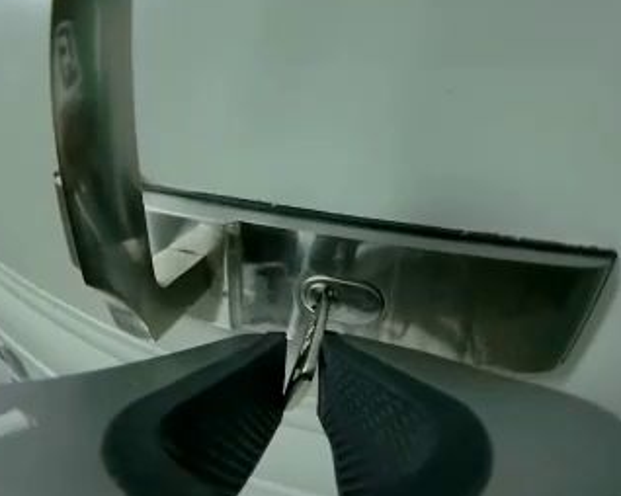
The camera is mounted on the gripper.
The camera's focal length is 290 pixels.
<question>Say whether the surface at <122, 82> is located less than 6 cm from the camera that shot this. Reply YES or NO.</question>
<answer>NO</answer>
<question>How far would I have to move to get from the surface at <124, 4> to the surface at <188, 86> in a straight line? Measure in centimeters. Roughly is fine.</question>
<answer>6 cm</answer>
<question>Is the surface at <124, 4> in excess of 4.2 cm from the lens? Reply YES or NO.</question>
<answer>YES</answer>
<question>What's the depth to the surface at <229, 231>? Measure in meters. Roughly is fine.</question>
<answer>0.13 m</answer>
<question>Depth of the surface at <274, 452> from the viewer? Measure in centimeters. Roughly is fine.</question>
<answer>21 cm</answer>
